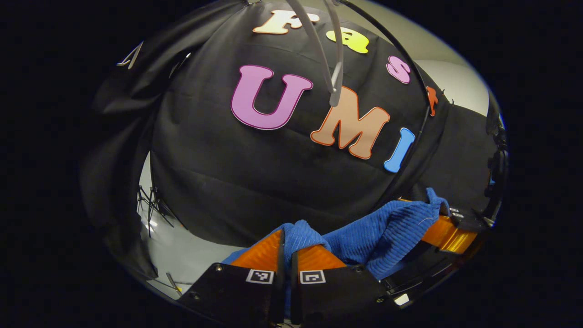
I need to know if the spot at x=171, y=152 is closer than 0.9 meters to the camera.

yes

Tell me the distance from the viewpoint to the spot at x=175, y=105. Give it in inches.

I'd estimate 16.9 inches.

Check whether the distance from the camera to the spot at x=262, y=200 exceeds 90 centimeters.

no

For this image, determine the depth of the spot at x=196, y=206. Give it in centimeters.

Somewhere near 60.4 centimeters.

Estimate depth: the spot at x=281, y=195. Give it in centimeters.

59.4 centimeters.

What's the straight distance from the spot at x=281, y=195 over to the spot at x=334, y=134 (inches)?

Approximately 13.7 inches.

